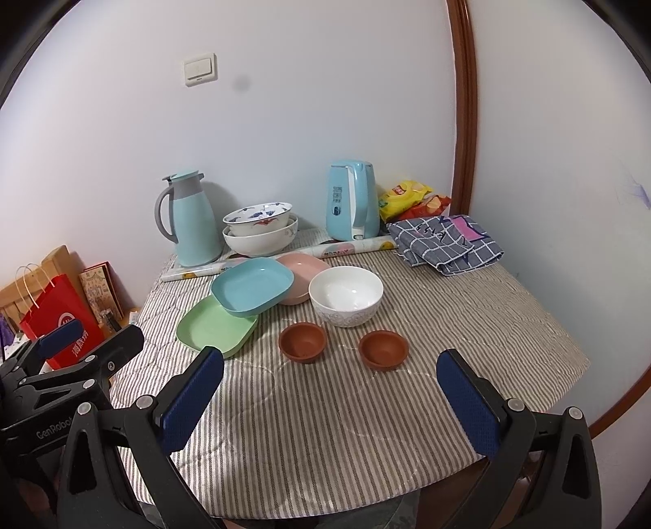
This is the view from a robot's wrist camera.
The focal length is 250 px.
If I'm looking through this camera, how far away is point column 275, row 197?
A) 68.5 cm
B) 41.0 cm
A)
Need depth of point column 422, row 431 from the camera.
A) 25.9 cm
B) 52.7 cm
A)
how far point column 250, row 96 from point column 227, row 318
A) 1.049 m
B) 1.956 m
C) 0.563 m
C)
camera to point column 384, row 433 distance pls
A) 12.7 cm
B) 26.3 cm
B)
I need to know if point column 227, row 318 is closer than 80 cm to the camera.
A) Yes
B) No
A)
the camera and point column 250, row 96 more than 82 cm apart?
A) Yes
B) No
B)
